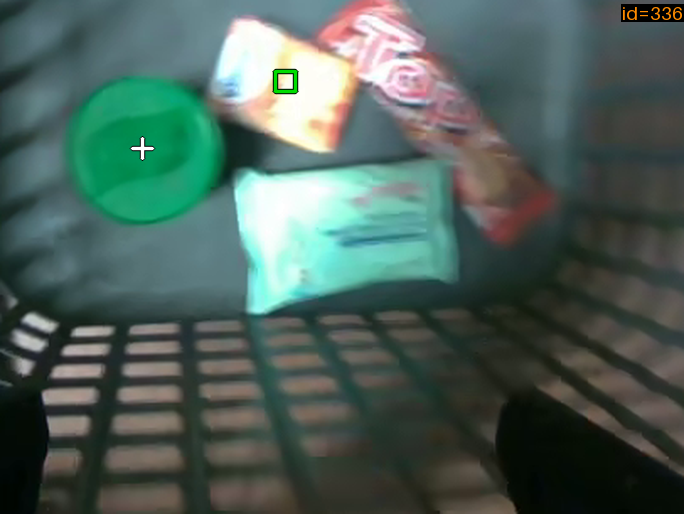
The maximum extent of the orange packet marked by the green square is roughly 7.8 cm.
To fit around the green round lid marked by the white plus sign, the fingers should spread 6.7 cm.
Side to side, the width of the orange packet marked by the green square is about 5.5 cm.
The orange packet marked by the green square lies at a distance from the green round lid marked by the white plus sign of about 10.0 cm.
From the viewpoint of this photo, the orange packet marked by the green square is 29.8 cm away.
